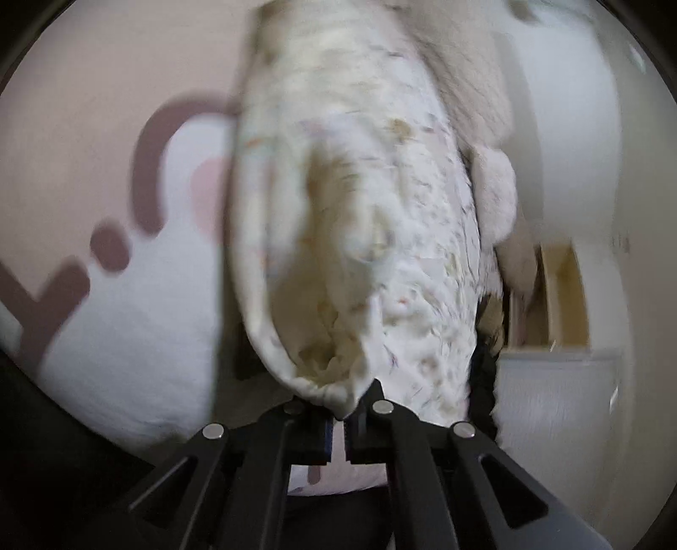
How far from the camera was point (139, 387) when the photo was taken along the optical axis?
6.8 centimetres

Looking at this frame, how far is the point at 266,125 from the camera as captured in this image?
0.356ft

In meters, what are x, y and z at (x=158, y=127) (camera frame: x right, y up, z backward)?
(-0.065, 0.059, -0.064)

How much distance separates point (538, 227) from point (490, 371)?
51.60 inches

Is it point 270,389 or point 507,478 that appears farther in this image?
point 270,389

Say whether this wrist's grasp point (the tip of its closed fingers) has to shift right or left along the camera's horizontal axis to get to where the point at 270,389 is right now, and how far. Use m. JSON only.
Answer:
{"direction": "left", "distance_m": 0.029}

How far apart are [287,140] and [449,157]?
0.55m

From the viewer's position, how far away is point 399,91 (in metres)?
0.31

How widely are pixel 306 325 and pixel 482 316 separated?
2.315ft

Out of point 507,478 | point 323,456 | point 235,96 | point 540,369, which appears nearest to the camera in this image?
point 507,478

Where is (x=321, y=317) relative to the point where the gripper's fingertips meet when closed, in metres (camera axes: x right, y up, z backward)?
(-0.005, 0.023, 0.025)

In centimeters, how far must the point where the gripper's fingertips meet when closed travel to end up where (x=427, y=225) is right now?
25.5

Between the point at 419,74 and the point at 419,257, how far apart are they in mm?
505

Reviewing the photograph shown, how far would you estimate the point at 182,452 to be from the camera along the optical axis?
55 mm

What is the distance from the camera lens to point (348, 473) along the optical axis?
0.18 m

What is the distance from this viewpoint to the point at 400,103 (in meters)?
0.30

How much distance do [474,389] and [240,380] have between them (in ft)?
2.19

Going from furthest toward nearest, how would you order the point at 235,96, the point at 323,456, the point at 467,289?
the point at 467,289, the point at 235,96, the point at 323,456

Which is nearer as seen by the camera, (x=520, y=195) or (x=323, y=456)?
(x=323, y=456)

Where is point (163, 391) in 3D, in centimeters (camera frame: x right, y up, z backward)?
(-6.4, -3.8, -7.6)

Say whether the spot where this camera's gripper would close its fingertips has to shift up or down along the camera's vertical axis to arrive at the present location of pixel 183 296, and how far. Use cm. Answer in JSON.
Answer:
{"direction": "up", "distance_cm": 3.2}

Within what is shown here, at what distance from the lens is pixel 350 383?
81 mm

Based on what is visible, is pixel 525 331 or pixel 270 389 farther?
pixel 525 331

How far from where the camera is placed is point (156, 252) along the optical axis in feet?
0.23

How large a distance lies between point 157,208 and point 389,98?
1.072ft

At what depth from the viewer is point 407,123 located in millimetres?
310

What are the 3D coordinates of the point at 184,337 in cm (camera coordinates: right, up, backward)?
(-5.4, -1.7, -8.1)
